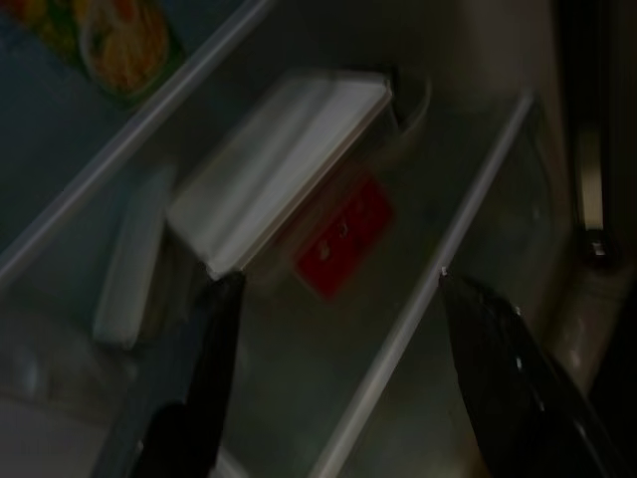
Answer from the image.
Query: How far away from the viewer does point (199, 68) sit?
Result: 27.1 cm
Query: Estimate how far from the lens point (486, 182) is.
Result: 36.6 cm
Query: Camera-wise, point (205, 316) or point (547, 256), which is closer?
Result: Point (205, 316)
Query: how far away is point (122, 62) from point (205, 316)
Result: 25.8 cm
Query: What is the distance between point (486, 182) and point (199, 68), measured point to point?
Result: 25.9 cm
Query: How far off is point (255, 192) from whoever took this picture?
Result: 31.2 cm
